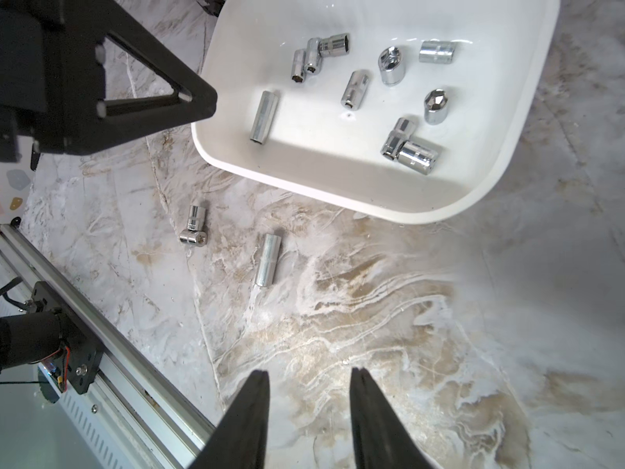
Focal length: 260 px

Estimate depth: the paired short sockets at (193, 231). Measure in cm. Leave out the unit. 29.9
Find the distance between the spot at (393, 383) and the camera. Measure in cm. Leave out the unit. 21.2
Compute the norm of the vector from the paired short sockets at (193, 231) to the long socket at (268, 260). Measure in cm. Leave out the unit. 10.0
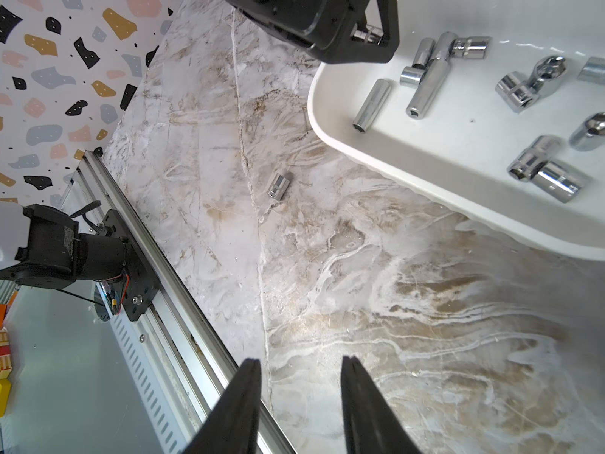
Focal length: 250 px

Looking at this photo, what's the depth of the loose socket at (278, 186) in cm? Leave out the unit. 29.0
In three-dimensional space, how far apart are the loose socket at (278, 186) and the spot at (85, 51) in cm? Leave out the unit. 51.8
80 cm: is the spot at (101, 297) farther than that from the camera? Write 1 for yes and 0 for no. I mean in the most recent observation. 0
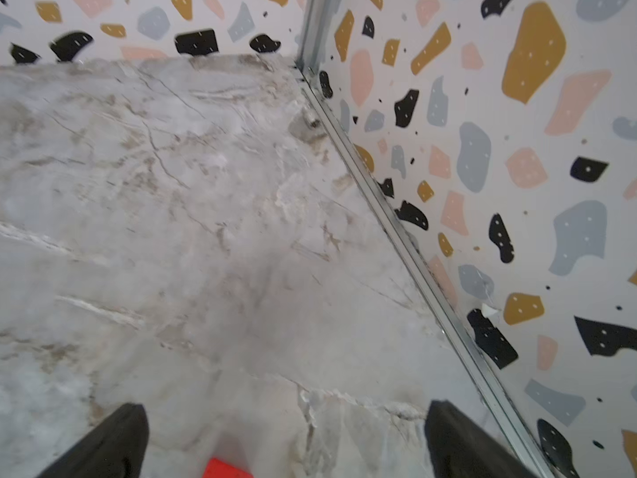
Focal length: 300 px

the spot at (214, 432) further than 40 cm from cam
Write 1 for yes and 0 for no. 0
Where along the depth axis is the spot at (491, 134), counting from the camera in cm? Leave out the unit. 29.8
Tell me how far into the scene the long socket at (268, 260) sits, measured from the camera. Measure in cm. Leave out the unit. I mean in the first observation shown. 26.7
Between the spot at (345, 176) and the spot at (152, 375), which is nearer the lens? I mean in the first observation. spot at (345, 176)
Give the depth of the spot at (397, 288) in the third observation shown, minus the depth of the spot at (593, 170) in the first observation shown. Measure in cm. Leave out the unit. 12.6
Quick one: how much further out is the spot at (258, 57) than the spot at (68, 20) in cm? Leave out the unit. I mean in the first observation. 18.0
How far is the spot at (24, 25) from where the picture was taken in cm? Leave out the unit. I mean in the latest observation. 30.6
